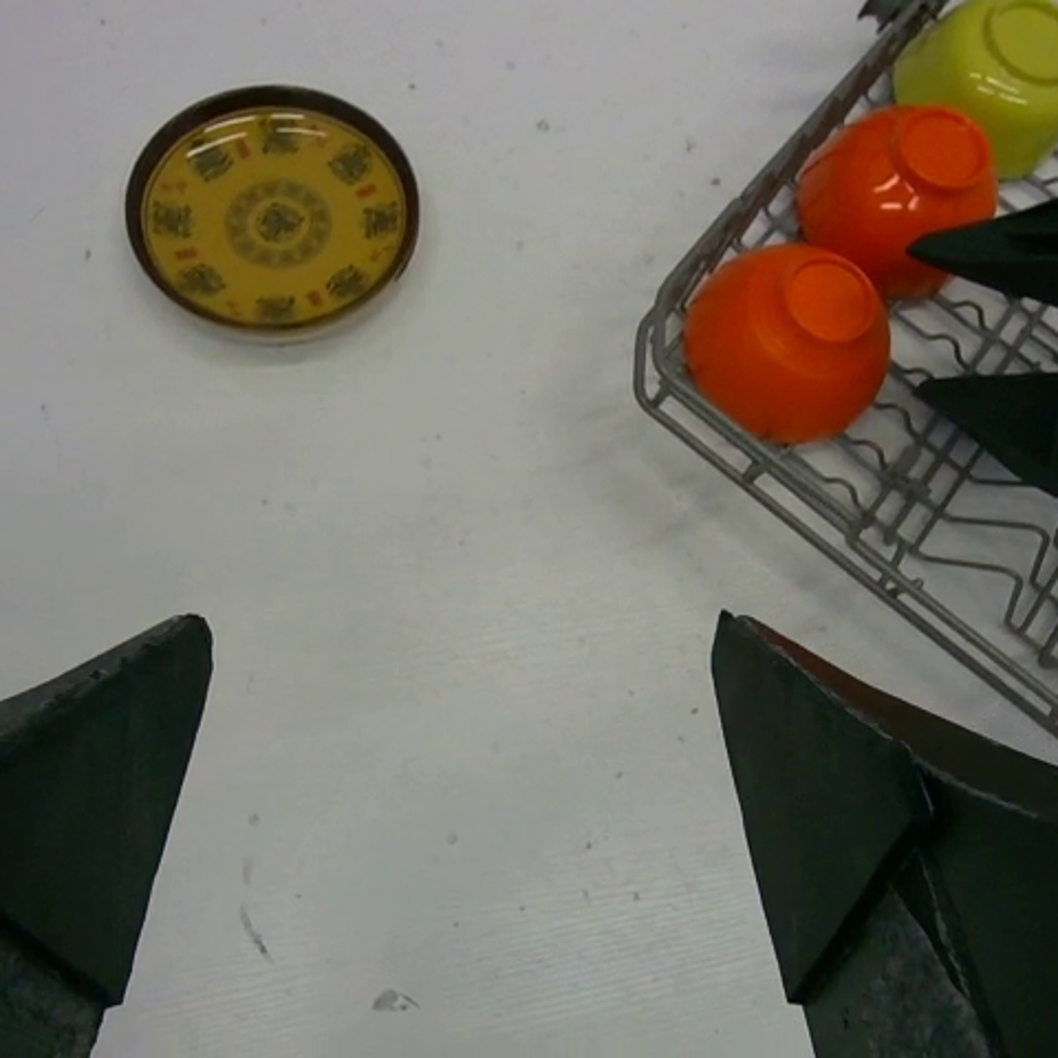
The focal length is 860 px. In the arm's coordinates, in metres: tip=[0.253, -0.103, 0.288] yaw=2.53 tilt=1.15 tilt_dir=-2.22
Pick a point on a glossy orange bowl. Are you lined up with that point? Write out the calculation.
Glossy orange bowl: at (787, 325)
Spot straight below the gripper: (426, 763)
Offset right in the image ≈ 0.168 m
Offset up in the image ≈ 0.203 m
Image right, in the arm's axes = (cos(yaw), sin(yaw)) = (cos(2.53), sin(2.53)) = (-0.819, 0.574)
Image up, in the arm's axes = (-sin(yaw), cos(yaw)) = (-0.574, -0.819)
Move = offset right * image right + offset up * image up = 0.168 * (-0.819, 0.574) + 0.203 * (-0.574, -0.819) = (-0.254, -0.070) m
Goal = tip + move = (0.253, -0.103) + (-0.254, -0.070) = (-0.001, -0.173) m
Length of the move = sqrt((-0.254)^2 + (-0.070)^2) = 0.263 m
Lined up (within 0.02 m)? 0.263 >= 0.02, so no
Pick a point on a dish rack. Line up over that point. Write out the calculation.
Dish rack: at (1056, 596)
Spot straight below the gripper: (426, 763)
Offset right in the image ≈ 0.339 m
Offset up in the image ≈ 0.088 m
Image right, in the arm's axes = (cos(yaw), sin(yaw)) = (cos(2.53), sin(2.53)) = (-0.819, 0.574)
Image up, in the arm's axes = (-sin(yaw), cos(yaw)) = (-0.574, -0.819)
Move = offset right * image right + offset up * image up = 0.339 * (-0.819, 0.574) + 0.088 * (-0.574, -0.819) = (-0.328, 0.123) m
Goal = tip + move = (0.253, -0.103) + (-0.328, 0.123) = (-0.075, 0.020) m
Length of the move = sqrt((-0.328)^2 + 0.123^2) = 0.350 m
Lined up before the move (within 0.02 m)? 0.350 >= 0.02, so no
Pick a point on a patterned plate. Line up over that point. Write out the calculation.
Patterned plate: at (274, 197)
Spot straight below the gripper: (426, 763)
Offset right in the image ≈ -0.092 m
Offset up in the image ≈ 0.292 m
Image right, in the arm's axes = (cos(yaw), sin(yaw)) = (cos(2.53), sin(2.53)) = (-0.819, 0.574)
Image up, in the arm's axes = (-sin(yaw), cos(yaw)) = (-0.574, -0.819)
Move = offset right * image right + offset up * image up = -0.092 * (-0.819, 0.574) + 0.292 * (-0.574, -0.819) = (-0.092, -0.292) m
Goal = tip + move = (0.253, -0.103) + (-0.092, -0.292) = (0.161, -0.395) m
Length of the move = sqrt((-0.092)^2 + (-0.292)^2) = 0.306 m
Lined up before the move (within 0.02 m)? 0.306 >= 0.02, so no
